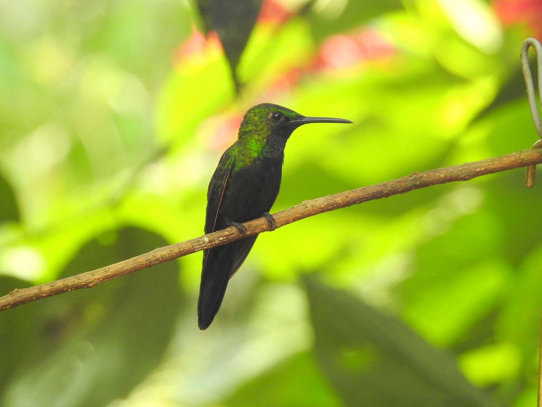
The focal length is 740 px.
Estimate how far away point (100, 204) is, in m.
0.36
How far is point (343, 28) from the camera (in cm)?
37.3
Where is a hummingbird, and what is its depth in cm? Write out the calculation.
Location: (245, 194)
Edge pixels: (198, 324), (279, 106)
Span in the image = sqrt((279 - 198)^2 + (324 - 106)^2) = 233 px
Real span: about 8.8 cm
Distance = focal length * real span / span in the image = 740 * 8.8 / 233 = 27.9 cm
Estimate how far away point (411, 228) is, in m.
0.37
